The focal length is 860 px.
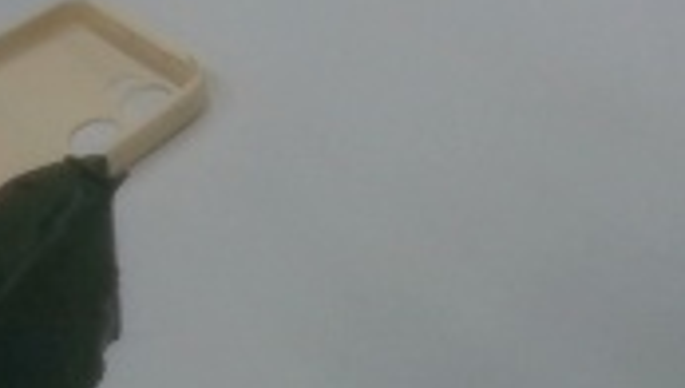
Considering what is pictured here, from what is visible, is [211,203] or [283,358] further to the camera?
[211,203]

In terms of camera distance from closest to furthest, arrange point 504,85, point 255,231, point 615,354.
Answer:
1. point 615,354
2. point 255,231
3. point 504,85

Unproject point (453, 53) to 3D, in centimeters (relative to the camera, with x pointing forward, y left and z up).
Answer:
(29.1, -3.8, 4.8)

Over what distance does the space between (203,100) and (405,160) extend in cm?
7.0

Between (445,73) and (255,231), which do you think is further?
(445,73)

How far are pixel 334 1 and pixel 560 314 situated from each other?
0.151 m

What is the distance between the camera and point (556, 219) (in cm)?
24.0

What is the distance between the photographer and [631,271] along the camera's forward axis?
8.95 inches

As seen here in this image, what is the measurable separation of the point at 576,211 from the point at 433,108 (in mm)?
58

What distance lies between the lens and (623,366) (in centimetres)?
21.0

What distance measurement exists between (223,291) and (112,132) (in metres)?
0.075

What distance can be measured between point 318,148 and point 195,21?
0.082m

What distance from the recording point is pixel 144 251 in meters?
0.242

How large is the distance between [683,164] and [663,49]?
0.054 m

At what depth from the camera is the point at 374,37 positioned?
0.300 metres

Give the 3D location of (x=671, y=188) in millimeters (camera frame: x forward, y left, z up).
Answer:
(246, -94, 2)

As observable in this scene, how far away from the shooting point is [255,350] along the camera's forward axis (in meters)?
0.219

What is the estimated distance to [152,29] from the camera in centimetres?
29.8

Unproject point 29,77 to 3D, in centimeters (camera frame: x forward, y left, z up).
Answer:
(29.4, 10.8, 4.0)

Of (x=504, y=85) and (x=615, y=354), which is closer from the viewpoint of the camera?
(x=615, y=354)

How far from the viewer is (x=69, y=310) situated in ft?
0.273

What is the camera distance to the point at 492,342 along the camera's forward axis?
21.6 centimetres

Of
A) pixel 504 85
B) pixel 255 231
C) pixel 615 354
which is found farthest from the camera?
pixel 504 85
